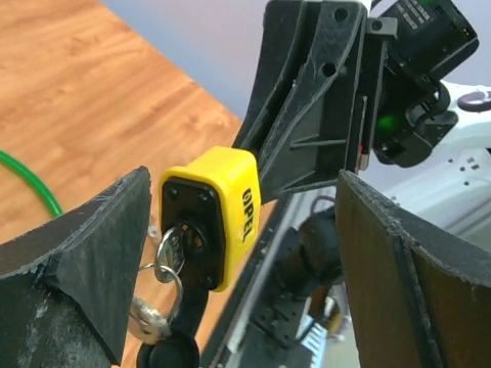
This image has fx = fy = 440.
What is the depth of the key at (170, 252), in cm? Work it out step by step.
Real size ≈ 2.0 cm
Opposite edges: (165, 283), (175, 228)
Size in the image = √((175 - 165)² + (283 - 228)²) = 56 px
Depth = focal length · real size / size in the image = 440 · 2.0 / 56 = 15.7 cm
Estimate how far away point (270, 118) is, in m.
0.220
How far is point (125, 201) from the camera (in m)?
0.115
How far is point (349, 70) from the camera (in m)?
0.240
